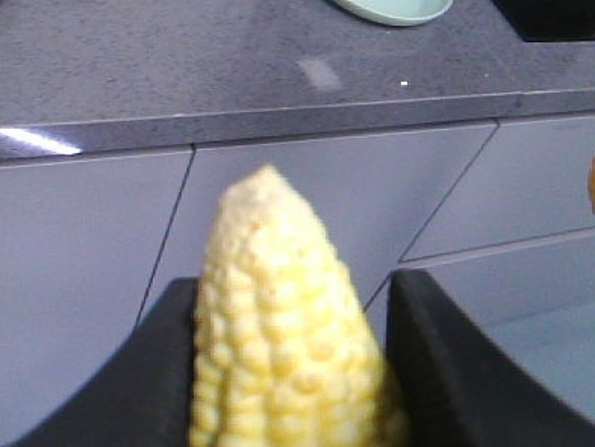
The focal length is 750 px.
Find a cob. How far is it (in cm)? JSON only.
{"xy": [299, 434], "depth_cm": 8.2}
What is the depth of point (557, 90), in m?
0.901
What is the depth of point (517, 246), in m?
1.270
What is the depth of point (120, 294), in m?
0.896
